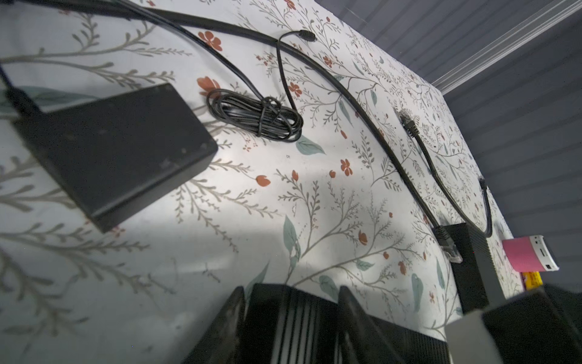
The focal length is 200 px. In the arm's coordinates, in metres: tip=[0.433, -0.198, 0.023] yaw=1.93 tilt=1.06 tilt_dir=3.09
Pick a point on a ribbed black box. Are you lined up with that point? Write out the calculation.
Ribbed black box: at (292, 321)
Going straight down, the gripper lands at: (289, 300)
Gap right in the image ≈ -0.004 m
Gap up in the image ≈ -0.007 m
Image right, in the arm's axes = (cos(yaw), sin(yaw)) = (cos(1.93), sin(1.93)) = (-0.352, 0.936)
Image up, in the arm's axes = (-sin(yaw), cos(yaw)) = (-0.936, -0.352)
Move = gap right * image right + gap up * image up = -0.004 * (-0.352, 0.936) + (-0.007) * (-0.936, -0.352) = (0.008, -0.001) m
New position = tip + move = (0.433, -0.198) + (0.008, -0.001) = (0.441, -0.199) m
Distance to move = sqrt(0.008^2 + (-0.001)^2) = 0.008 m
Lined up (within 0.02 m)? 0.008 < 0.02, so yes
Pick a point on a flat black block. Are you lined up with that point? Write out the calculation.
Flat black block: at (116, 151)
Going straight down, the gripper lands at: (289, 300)
Gap right in the image ≈ -0.077 m
Gap up in the image ≈ 0.044 m
Image right, in the arm's axes = (cos(yaw), sin(yaw)) = (cos(1.93), sin(1.93)) = (-0.352, 0.936)
Image up, in the arm's axes = (-sin(yaw), cos(yaw)) = (-0.936, -0.352)
Move = gap right * image right + gap up * image up = -0.077 * (-0.352, 0.936) + 0.044 * (-0.936, -0.352) = (-0.014, -0.088) m
New position = tip + move = (0.433, -0.198) + (-0.014, -0.088) = (0.419, -0.286) m
Distance to move = sqrt((-0.014)^2 + (-0.088)^2) = 0.089 m
Lined up (within 0.02 m)? 0.089 >= 0.02, so no
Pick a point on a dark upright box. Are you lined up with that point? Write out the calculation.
Dark upright box: at (472, 277)
Going straight down, the gripper lands at: (289, 300)
Gap right in the image ≈ 0.252 m
Gap up in the image ≈ 0.016 m
Image right, in the arm's axes = (cos(yaw), sin(yaw)) = (cos(1.93), sin(1.93)) = (-0.352, 0.936)
Image up, in the arm's axes = (-sin(yaw), cos(yaw)) = (-0.936, -0.352)
Move = gap right * image right + gap up * image up = 0.252 * (-0.352, 0.936) + 0.016 * (-0.936, -0.352) = (-0.104, 0.230) m
New position = tip + move = (0.433, -0.198) + (-0.104, 0.230) = (0.329, 0.032) m
Distance to move = sqrt((-0.104)^2 + 0.230^2) = 0.252 m
Lined up (within 0.02 m)? 0.252 >= 0.02, so no
